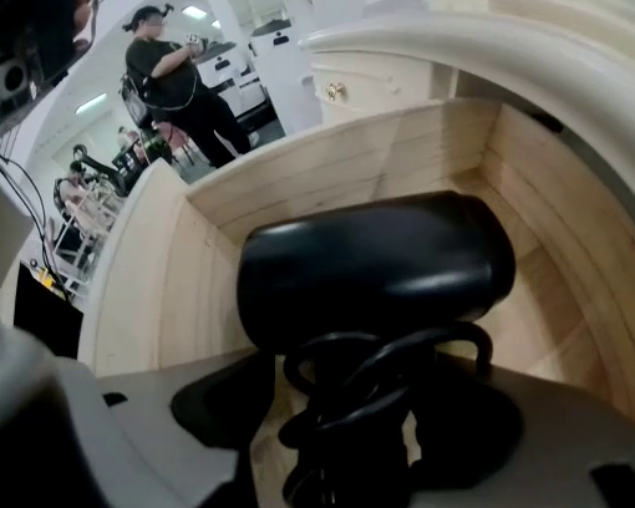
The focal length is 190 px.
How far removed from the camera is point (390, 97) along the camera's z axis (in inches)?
7.16

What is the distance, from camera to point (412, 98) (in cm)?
15.4

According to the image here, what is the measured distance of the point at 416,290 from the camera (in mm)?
64

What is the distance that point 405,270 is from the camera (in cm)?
6.5

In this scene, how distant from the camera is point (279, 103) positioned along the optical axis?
847 millimetres

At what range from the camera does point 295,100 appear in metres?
0.814
